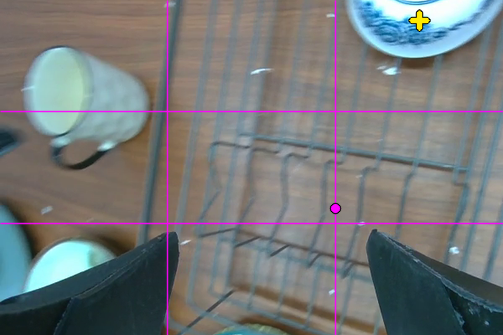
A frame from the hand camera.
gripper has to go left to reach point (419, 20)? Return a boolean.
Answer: false
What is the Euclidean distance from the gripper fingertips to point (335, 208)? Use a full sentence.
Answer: The gap between the jaw tips and point (335, 208) is about 18.0 cm.
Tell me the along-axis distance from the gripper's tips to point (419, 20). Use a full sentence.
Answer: The along-axis distance from the fingertips to point (419, 20) works out to 16.2 cm.
